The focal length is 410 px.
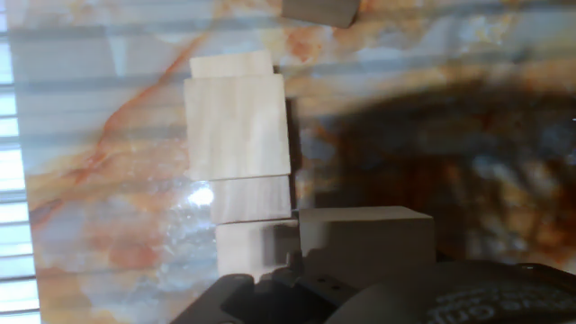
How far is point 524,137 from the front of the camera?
36.9cm

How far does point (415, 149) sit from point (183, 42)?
22.4cm

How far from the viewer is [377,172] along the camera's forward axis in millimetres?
359

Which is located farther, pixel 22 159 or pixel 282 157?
pixel 22 159

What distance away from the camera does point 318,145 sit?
0.357m

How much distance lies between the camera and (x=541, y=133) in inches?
14.58

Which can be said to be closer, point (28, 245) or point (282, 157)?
point (282, 157)

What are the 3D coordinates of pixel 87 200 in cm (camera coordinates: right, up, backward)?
(-17.2, -3.0, -34.2)

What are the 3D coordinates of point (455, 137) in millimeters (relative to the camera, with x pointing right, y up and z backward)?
(145, 24, -365)

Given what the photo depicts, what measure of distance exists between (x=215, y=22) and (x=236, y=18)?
1.8 cm

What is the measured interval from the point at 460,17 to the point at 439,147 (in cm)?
12.0

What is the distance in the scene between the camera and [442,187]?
36.3 cm

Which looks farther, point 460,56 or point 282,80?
point 460,56

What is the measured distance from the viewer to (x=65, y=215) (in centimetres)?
34.1

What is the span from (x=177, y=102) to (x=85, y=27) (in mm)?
100

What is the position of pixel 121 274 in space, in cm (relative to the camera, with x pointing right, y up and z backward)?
(-14.4, -9.2, -34.2)

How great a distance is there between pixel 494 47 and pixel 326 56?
154mm

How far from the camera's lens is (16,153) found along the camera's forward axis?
0.340 m

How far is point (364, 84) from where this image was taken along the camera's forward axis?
36.2 cm

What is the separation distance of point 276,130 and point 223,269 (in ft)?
0.377

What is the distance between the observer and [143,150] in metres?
0.347
